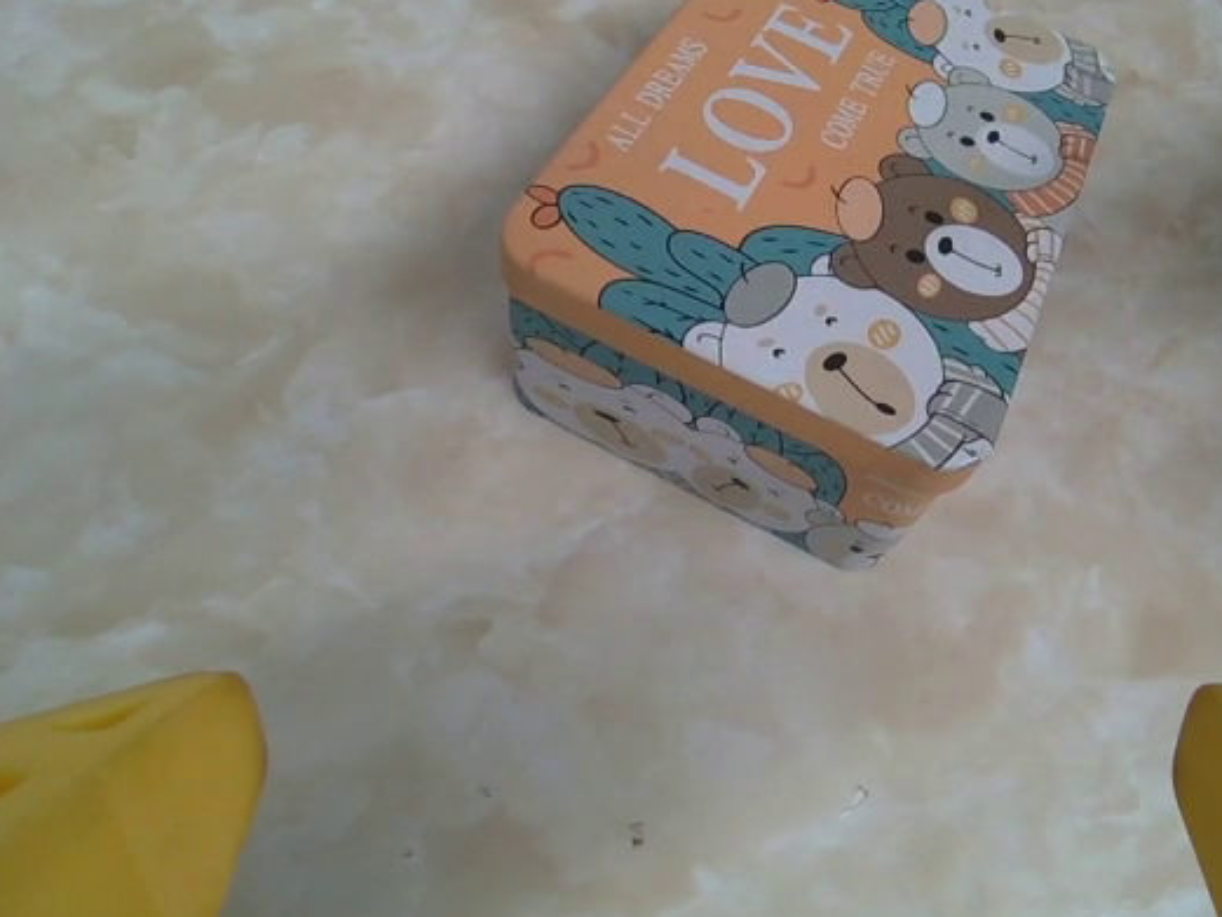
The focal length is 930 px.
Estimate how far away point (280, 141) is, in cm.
31.7
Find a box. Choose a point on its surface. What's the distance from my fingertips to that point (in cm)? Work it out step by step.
Where the fingertips would meet: pixel (719, 729), depth ≈ 9.4 cm
Box: pixel (782, 261), depth ≈ 23.0 cm
Forward = object depth - fingertip depth = 23.0 - 9.4 = 13.6 cm
Right of the fingertips ≈ 1.7 cm
Down from the fingertips ≈ -6.7 cm
Straight-line distance = √(forward² + right² + down²) = √(13.6² + 1.7² + (-6.7)²) = 15.3 cm
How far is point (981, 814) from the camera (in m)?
0.240
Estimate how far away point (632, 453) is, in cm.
27.1
